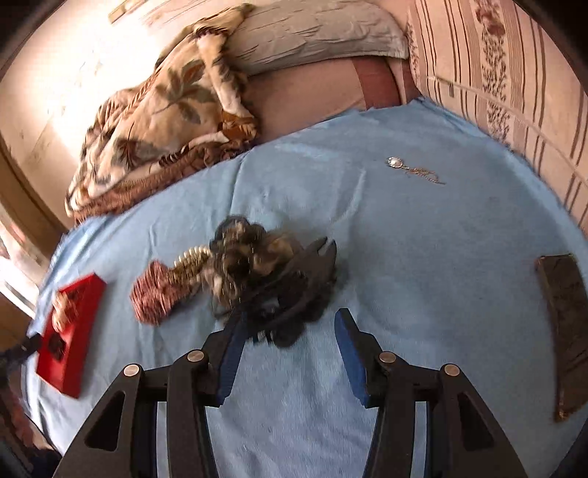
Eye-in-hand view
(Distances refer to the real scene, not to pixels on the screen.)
How far off is point x=304, y=193 from point x=197, y=165?
roughly 0.325 meters
Point x=215, y=398 vs point x=304, y=193: is the first one nearer the camera? Yes or no?
Yes.
Along the viewing direction, how far away is point x=197, y=165?
0.468 meters from the camera.
Distance of point x=350, y=217 from the lens?
That's 0.232 meters.
